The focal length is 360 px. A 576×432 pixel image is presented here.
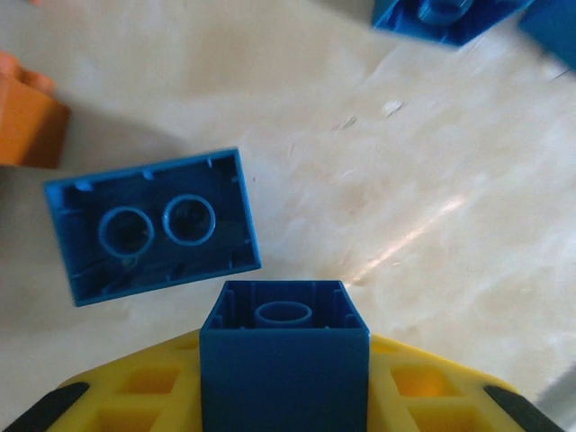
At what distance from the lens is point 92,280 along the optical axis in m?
0.093

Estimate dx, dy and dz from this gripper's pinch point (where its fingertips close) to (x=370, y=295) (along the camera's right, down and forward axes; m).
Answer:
(0.029, -0.008, 0.027)

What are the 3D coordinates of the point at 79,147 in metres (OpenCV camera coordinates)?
(-0.061, -0.022, 0.106)

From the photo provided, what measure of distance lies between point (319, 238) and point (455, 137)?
58 millimetres

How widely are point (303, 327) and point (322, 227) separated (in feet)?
0.149

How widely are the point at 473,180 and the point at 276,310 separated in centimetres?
8.5

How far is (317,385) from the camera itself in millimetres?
65

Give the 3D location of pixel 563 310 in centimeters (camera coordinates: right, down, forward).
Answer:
(10.5, 3.4, 13.1)

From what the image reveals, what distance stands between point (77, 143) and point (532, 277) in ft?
0.529

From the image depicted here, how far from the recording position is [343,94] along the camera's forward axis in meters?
0.115

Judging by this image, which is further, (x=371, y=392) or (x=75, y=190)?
(x=75, y=190)

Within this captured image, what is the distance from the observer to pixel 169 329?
4.48 inches

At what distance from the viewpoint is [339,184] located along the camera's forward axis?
117 mm

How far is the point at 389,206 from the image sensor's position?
12.0cm

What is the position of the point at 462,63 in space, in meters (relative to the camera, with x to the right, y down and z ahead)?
(0.061, -0.053, 0.119)

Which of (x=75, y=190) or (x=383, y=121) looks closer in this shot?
(x=75, y=190)

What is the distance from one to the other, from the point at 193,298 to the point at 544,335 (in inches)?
5.08

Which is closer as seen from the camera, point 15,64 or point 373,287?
point 15,64

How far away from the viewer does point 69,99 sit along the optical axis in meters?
0.105

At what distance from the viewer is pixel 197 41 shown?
0.355ft

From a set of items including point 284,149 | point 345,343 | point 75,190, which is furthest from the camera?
point 284,149

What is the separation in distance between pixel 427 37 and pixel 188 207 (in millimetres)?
94

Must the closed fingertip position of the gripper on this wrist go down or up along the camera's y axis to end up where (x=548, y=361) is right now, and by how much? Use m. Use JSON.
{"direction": "down", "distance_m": 0.019}

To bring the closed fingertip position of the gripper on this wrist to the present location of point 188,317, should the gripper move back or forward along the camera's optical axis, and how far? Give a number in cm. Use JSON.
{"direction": "forward", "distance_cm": 2.0}

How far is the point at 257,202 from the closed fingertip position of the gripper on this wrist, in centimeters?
4.5

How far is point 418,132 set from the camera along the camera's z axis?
119mm

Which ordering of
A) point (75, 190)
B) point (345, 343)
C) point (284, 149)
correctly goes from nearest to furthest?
point (345, 343) < point (75, 190) < point (284, 149)
